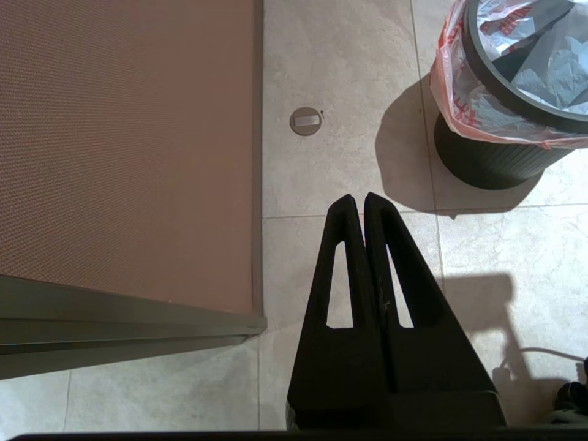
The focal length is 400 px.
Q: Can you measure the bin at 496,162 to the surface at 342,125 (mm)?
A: About 292 mm.
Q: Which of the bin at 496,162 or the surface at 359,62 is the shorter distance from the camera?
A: The bin at 496,162.
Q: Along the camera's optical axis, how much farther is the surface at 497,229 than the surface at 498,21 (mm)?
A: About 172 mm.
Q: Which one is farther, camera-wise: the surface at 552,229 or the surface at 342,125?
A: The surface at 342,125.
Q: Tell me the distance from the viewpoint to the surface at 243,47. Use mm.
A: About 668 mm.
